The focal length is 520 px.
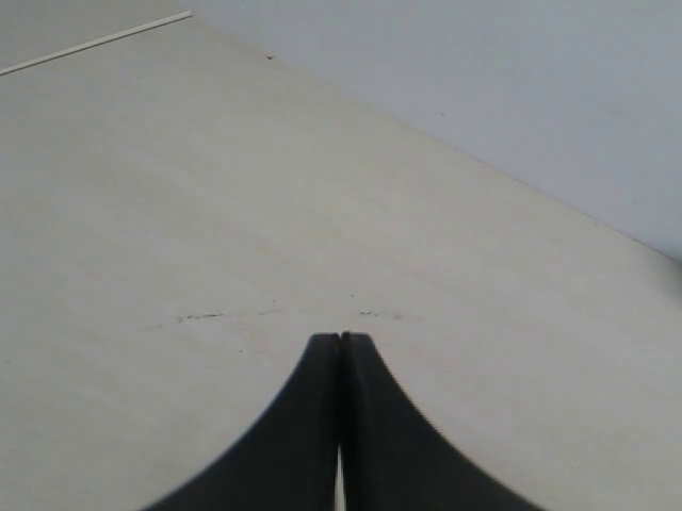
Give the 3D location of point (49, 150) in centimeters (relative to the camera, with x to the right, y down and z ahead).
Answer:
(-21.1, -5.9, 38.6)

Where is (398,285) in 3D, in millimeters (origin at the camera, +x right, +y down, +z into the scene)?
(47, 43, 415)

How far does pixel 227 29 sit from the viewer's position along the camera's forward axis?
0.683 m

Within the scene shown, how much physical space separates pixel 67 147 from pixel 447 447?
0.400 meters

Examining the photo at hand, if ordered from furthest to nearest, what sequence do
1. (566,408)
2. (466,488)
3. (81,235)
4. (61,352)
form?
(566,408) > (81,235) > (61,352) > (466,488)

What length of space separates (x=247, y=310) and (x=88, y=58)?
12.90 inches

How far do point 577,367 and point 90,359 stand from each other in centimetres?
35.2

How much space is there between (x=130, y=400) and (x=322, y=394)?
21.4cm

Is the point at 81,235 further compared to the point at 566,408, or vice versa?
the point at 566,408

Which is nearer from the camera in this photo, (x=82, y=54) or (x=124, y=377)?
(x=124, y=377)

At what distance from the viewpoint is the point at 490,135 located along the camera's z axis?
644 mm

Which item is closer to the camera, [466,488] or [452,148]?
[466,488]

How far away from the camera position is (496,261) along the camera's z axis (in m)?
0.498

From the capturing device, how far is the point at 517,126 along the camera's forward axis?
24.69 inches

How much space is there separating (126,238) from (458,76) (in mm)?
432

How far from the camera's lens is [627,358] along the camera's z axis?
45.6cm

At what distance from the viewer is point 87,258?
1.066 ft

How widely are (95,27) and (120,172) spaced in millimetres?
252

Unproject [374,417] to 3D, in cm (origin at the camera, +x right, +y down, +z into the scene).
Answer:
(0.5, 2.9, 8.1)

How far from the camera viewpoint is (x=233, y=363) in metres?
0.305

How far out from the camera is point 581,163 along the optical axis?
62.7 centimetres

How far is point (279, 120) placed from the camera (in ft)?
1.810

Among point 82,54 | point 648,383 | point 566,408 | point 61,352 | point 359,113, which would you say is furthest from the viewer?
point 359,113
